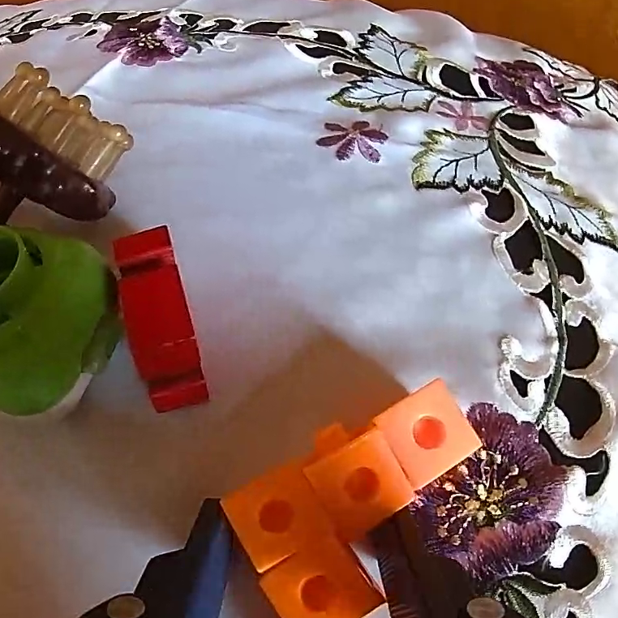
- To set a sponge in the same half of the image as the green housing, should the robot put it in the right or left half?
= left
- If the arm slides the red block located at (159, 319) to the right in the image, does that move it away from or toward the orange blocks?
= toward
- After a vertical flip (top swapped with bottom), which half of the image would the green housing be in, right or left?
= left
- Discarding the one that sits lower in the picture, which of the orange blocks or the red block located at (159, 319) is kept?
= the red block
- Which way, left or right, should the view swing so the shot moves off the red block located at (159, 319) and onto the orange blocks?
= right
